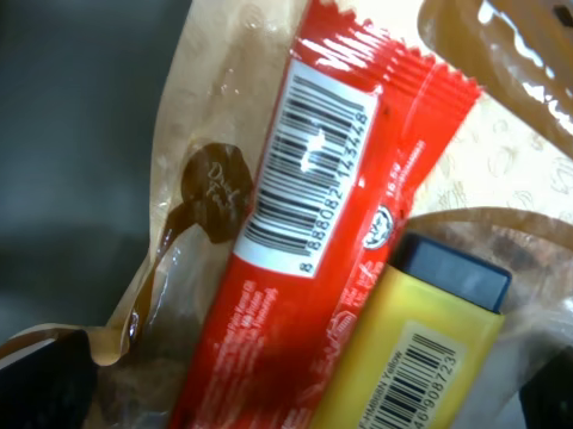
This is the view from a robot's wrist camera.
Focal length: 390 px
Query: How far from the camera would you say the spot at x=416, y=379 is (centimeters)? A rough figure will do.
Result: approx. 7 centimeters
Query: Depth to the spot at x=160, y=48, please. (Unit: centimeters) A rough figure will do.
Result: approx. 10 centimeters
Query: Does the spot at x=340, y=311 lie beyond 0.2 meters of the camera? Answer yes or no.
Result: no
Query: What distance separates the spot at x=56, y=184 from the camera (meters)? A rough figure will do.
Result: approx. 0.11 meters
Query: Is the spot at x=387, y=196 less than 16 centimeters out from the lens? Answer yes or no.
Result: yes
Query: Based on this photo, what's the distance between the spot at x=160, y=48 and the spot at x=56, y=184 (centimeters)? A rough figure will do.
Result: approx. 5 centimeters
